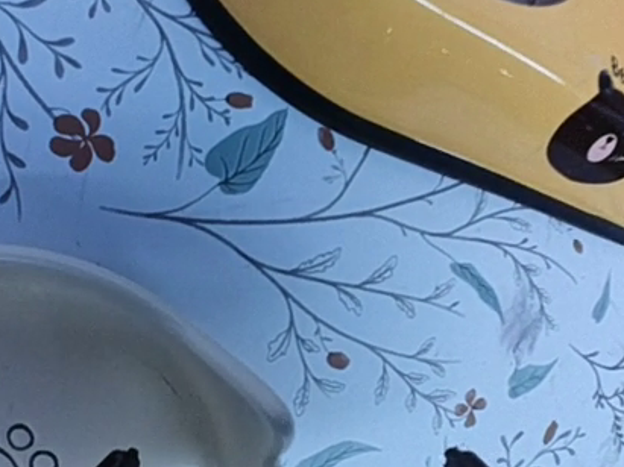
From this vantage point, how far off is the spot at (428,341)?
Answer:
In camera coordinates, the spot at (428,341) has a depth of 7.0 in.
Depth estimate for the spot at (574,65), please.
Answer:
The distance between the lens and the spot at (574,65) is 6.2 in.
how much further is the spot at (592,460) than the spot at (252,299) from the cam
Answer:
In this image, the spot at (592,460) is behind the spot at (252,299) by roughly 2.5 in.
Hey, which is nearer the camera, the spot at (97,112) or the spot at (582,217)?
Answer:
Of the spot at (97,112) and the spot at (582,217), the shallower in depth is the spot at (97,112).
